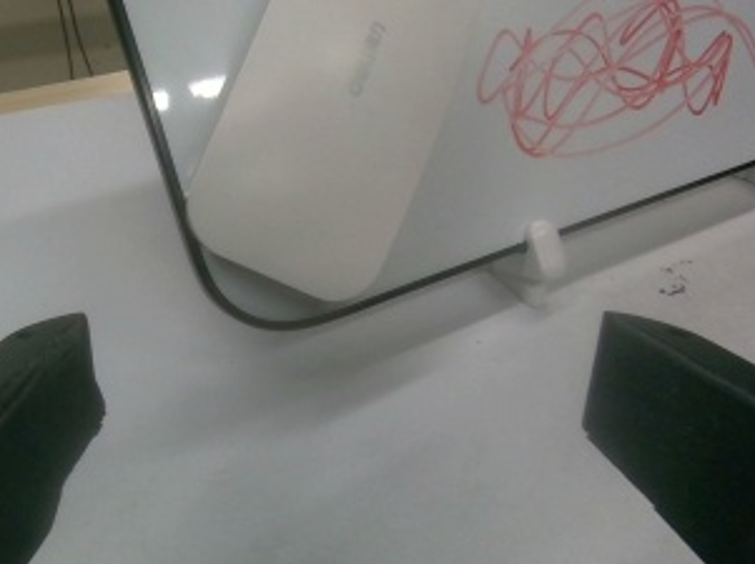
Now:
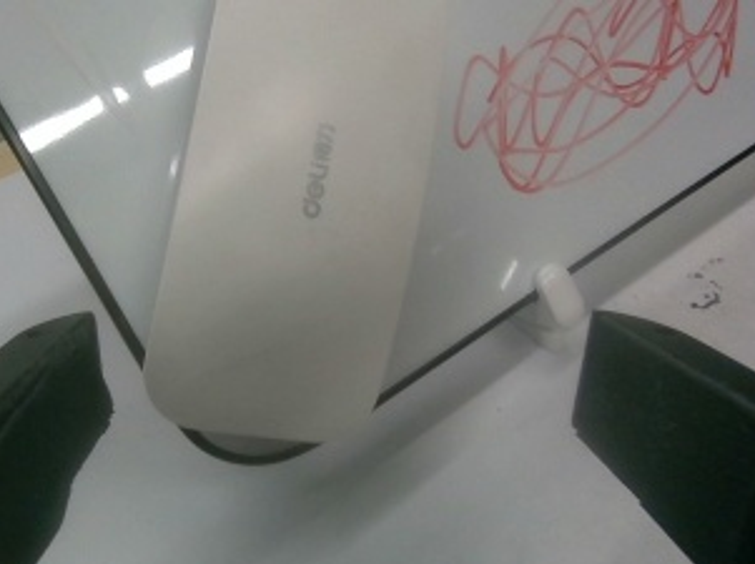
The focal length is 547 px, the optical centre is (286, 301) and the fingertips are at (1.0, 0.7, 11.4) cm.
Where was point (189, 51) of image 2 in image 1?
out of view
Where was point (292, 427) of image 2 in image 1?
[300, 272]
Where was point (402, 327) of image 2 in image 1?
[402, 233]
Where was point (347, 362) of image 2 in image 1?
[355, 227]
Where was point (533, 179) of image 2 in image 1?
[538, 145]
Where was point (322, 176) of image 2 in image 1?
[368, 64]
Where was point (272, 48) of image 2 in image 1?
out of view
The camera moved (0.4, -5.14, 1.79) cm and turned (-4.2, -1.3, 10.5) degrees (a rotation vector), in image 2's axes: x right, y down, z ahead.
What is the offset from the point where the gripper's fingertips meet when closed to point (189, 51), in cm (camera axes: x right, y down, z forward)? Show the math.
In image 1: out of view, so can't triangulate
Depth by eye ≈ 14.8 cm
Right of the camera = (x − centre x) × depth ÷ focal length = (189 − 286) × 14.8 ÷ 547 = -2.6 cm
Down from the camera = (y − centre y) × depth ÷ focal length = (51 − 301) × 14.8 ÷ 547 = -6.8 cm
Offset = (right, down, depth) − fingertips = (-2.6, -6.8, 14.8) − (1.0, 0.7, 11.4) = (-3.6, -7.5, 3.4) cm
Would closing now pinch that exact spot? no
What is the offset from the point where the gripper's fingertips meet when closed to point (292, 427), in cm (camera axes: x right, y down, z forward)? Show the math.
In image 1: (300, 272)
Lens distortion: small
Corrected for the turn = (300, 272) rotated by (4.2, 1.3, -10.5) degrees = (303, 229)
Disparity in y = 229 − 427 = -198 px
Pixels from centre = 229 − 301 = -72 px
Depth = (focal length × move down − pixels from centre × move ahead) ÷ disparity = (547 × (-5.14) − (-72) × 1.79) ÷ (-198) = (-2811.58 − (-128.88)) ÷ (-198) = -2682.7 ÷ (-198) = 13.5 cm
Right of the camera = (x − centre x) × depth ÷ focal length = (292 − 286) × 13.5 ÷ 547 = 0.1 cm
Down from the camera = (y − centre y) × depth ÷ focal length = (427 − 301) × 13.5 ÷ 547 = 3.1 cm
Offset = (right, down, depth) − fingertips = (0.1, 3.1, 13.5) − (1.0, 0.7, 11.4) = (-0.9, 2.4, 2.1) cm
Would closing now pinch that exact spot? no
